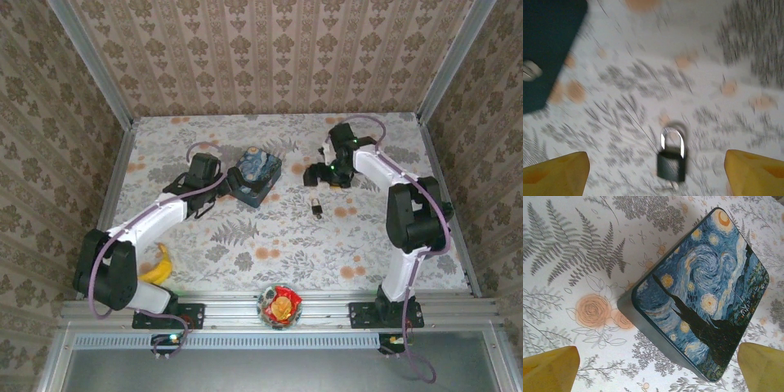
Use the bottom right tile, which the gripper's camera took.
Does reaching the box at x=702, y=298 mean moving the hand left or right?
Right

What's the along-axis gap between the gripper tips and the box at x=702, y=298?
~78 millimeters

